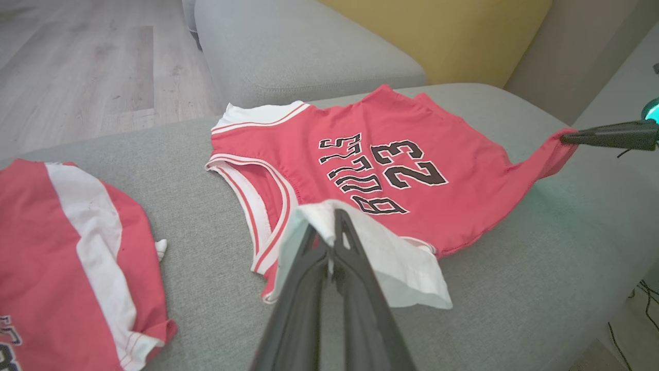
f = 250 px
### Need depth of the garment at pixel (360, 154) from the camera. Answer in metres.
Close to 0.326 metres.

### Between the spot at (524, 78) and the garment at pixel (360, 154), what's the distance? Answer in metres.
0.866 metres

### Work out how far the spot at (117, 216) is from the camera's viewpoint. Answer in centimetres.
It's about 23.6 centimetres away.

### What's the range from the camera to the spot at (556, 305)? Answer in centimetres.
The spot at (556, 305) sits about 25.3 centimetres away.

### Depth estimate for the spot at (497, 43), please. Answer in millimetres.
Somewhere near 697 millimetres.

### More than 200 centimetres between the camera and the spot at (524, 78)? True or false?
false

